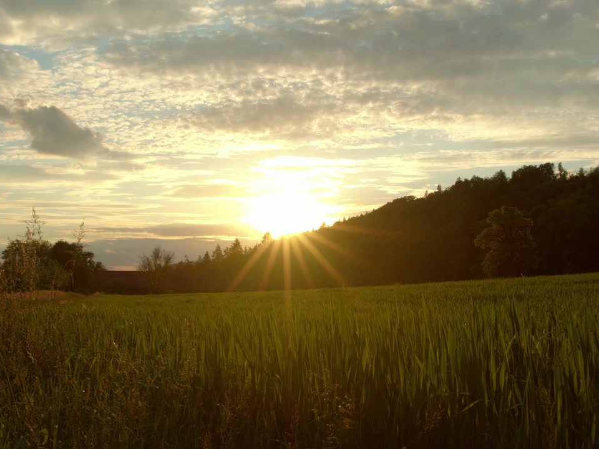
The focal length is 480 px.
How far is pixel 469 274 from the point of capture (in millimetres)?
71600

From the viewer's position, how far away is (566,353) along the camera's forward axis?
3473 millimetres

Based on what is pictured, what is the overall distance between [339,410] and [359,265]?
242 feet

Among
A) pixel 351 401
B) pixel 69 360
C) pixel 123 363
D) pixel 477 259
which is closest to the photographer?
pixel 351 401

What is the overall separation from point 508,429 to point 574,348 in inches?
33.5

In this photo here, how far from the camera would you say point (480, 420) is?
316 cm

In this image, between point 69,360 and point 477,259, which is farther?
point 477,259

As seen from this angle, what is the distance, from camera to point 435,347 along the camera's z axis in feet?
13.5

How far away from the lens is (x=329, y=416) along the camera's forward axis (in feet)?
10.9

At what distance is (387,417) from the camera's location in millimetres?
3308

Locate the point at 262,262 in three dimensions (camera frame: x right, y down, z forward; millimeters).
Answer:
(-5824, 6111, 76168)

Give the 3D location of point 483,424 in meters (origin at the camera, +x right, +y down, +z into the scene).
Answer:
(1.18, 1.28, 3.13)

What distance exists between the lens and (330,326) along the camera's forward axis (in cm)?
523

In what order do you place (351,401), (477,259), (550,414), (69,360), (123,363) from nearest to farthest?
(550,414) < (351,401) < (123,363) < (69,360) < (477,259)

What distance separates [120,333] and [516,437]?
5180 millimetres

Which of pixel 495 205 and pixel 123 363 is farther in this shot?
pixel 495 205

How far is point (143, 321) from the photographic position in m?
7.72

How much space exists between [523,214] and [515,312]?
188 ft

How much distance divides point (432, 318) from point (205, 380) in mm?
2670

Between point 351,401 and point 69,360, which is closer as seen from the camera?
point 351,401

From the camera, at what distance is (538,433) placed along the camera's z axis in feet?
9.37

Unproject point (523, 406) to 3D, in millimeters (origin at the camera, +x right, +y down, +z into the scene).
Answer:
(1370, 1117, 2988)

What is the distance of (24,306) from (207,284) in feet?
226
